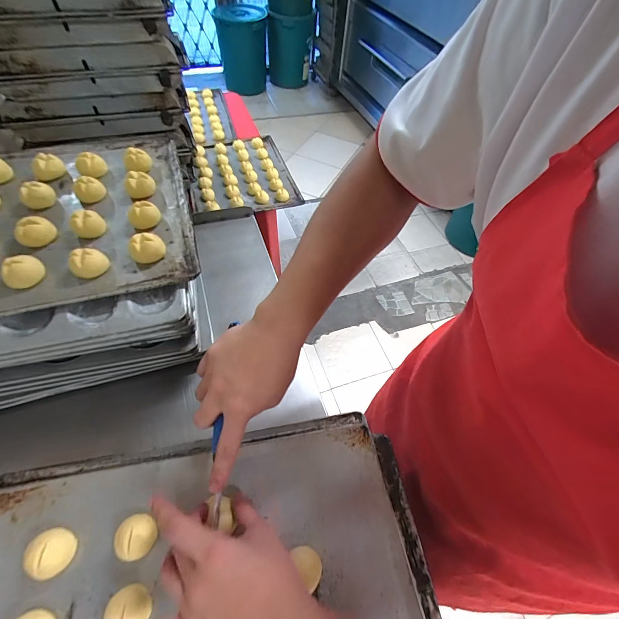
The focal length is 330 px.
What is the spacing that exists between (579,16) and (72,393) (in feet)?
2.119

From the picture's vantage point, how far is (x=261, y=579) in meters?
0.267

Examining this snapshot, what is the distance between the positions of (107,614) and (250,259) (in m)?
0.538

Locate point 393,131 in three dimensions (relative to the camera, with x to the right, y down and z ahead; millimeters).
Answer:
(74, -158, 290)

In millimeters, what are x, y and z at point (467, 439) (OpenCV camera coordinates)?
(147, 121, 305)

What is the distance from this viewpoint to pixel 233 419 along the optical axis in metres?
0.325

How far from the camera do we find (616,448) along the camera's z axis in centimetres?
15.0

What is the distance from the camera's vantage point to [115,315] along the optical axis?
0.382 m

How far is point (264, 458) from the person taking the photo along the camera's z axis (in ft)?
1.327

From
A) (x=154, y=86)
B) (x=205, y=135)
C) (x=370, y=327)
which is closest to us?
(x=154, y=86)

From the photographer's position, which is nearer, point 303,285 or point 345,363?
point 303,285

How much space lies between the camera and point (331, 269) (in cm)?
32.9

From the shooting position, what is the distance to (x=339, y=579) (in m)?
0.348

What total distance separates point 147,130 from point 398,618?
1.125m

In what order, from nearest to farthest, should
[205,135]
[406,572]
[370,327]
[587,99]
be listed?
[587,99]
[406,572]
[205,135]
[370,327]

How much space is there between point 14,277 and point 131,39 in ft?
2.218

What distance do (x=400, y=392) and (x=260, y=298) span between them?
304 millimetres

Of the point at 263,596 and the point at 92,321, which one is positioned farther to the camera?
the point at 92,321

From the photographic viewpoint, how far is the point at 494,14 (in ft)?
0.675

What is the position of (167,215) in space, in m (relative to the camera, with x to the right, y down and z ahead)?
(-0.208, -0.139, 0.481)

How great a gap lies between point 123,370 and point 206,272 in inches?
9.64

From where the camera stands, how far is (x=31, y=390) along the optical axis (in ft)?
1.473
